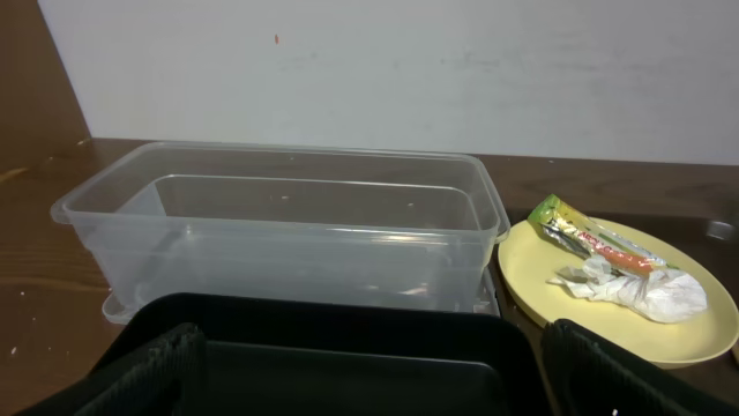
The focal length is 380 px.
between point (x=139, y=228) and point (x=25, y=125) which is further from camera -> Point (x=25, y=125).
how far is point (x=139, y=228) from point (x=472, y=39) in real life -> 0.466 metres.
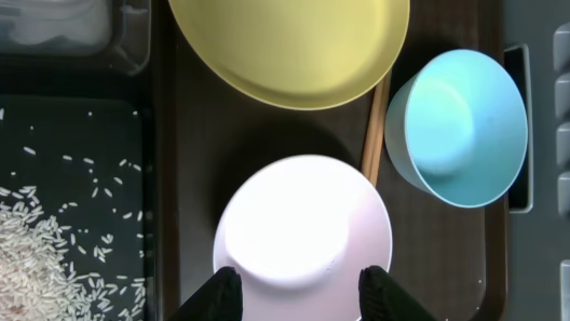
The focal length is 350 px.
between point (x=539, y=183) and point (x=137, y=191) which is further from camera -> Point (x=539, y=183).
how far is point (x=539, y=183) from point (x=107, y=264) in real life -> 0.339 metres.
